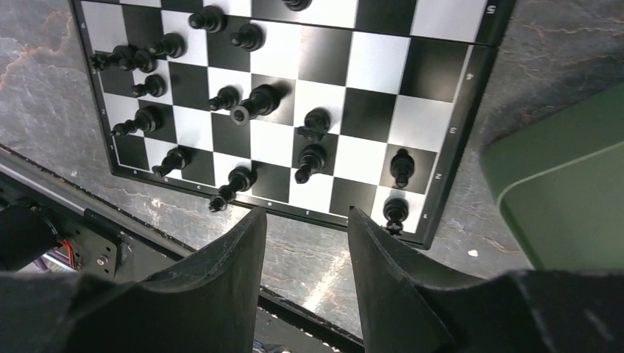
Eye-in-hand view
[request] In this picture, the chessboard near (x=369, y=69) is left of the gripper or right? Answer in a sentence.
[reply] Measured against the claw, the chessboard near (x=369, y=69) lies right.
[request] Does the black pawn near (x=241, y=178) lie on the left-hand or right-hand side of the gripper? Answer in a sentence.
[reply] With respect to the fingers, the black pawn near (x=241, y=178) is located on the left.
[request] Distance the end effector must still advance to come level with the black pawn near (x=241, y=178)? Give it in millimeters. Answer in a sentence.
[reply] Projected onto the approach axis, the distance from the fingertips to the black pawn near (x=241, y=178) comes to 70 millimeters.
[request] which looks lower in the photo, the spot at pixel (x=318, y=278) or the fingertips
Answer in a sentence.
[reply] The spot at pixel (x=318, y=278) is lower in the photo.
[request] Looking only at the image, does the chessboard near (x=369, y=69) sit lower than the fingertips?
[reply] No.
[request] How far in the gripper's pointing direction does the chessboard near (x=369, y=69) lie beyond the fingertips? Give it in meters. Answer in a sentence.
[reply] Ignoring sideways offset, the chessboard near (x=369, y=69) is ahead of the fingertips along the tool axis by 0.087 meters.
